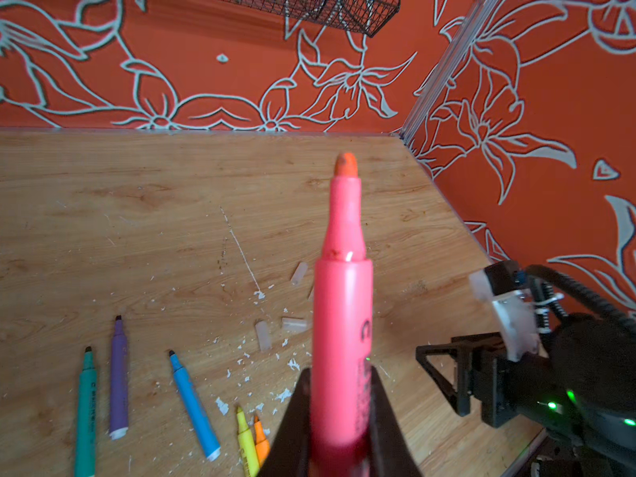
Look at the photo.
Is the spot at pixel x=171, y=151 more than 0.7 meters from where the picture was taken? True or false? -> False.
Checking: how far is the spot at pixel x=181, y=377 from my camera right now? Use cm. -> 33.1 centimeters.
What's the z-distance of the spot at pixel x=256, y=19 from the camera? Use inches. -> 19.0 inches.
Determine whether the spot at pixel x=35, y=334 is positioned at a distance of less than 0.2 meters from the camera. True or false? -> False.
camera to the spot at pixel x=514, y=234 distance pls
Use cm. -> 64.5 centimeters.
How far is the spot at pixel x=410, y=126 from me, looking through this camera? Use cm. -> 84.7 centimeters.
